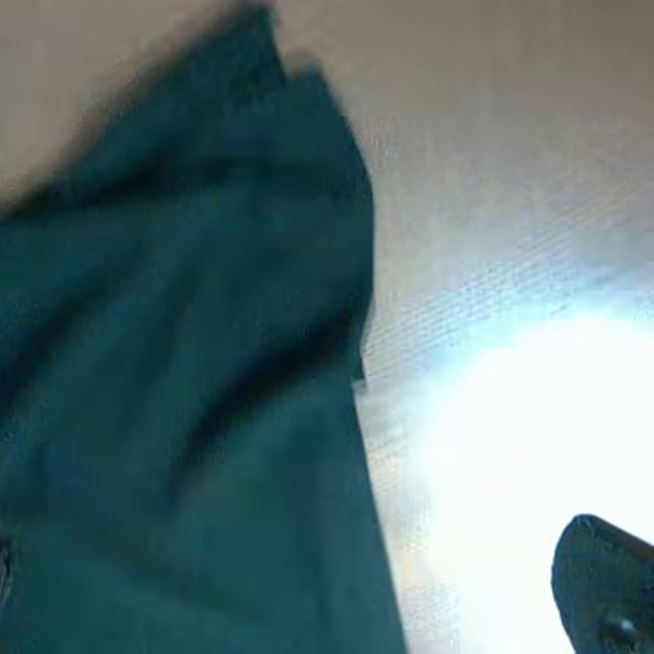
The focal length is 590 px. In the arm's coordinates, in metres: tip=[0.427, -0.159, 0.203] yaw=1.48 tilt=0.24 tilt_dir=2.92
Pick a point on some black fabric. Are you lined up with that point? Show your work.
Black fabric: pixel (73, 364)
Where the gripper would land: (268, 315)
Gap right in the image ≈ -0.099 m
Gap up in the image ≈ -0.026 m
Image right, in the arm's axes = (cos(yaw), sin(yaw)) = (cos(1.48), sin(1.48)) = (0.091, 0.996)
Image up, in the arm's axes = (-sin(yaw), cos(yaw)) = (-0.996, 0.091)
Move = gap right × image right + gap up × image up = -0.099 × (0.091, 0.996) + (-0.026) × (-0.996, 0.091) = (0.017, -0.101) m
Target = tip + move = (0.427, -0.159) + (0.017, -0.101) = (0.444, -0.260) m
Distance to move = √(0.017² + (-0.101)²) = 0.102 m
Lined up (within 0.02 m)? 0.102 ≥ 0.02, so no
